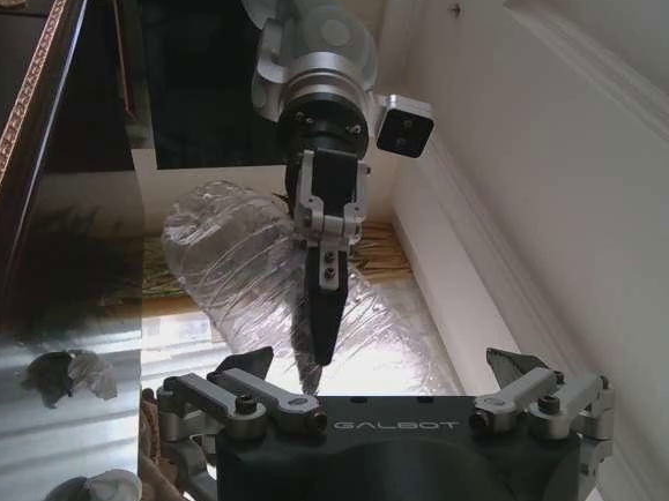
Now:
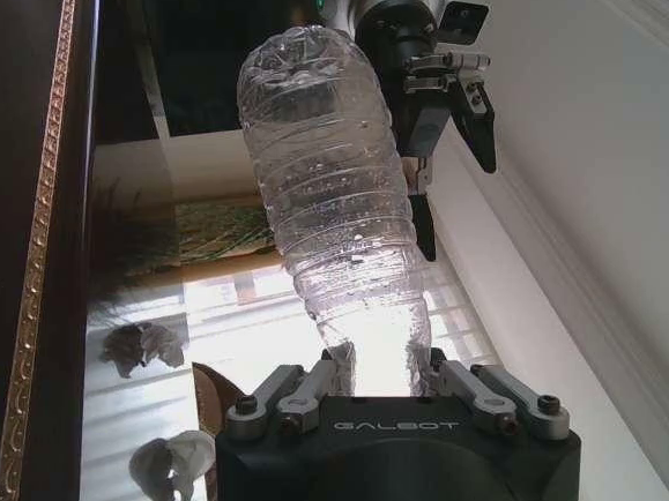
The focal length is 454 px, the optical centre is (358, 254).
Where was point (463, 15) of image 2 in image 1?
moved
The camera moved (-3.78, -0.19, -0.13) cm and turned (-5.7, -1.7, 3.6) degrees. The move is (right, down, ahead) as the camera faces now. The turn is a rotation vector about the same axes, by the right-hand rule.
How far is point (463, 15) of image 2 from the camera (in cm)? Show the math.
In image 1: it moved, so can't triangulate
Estimated depth ≈ 39.6 cm
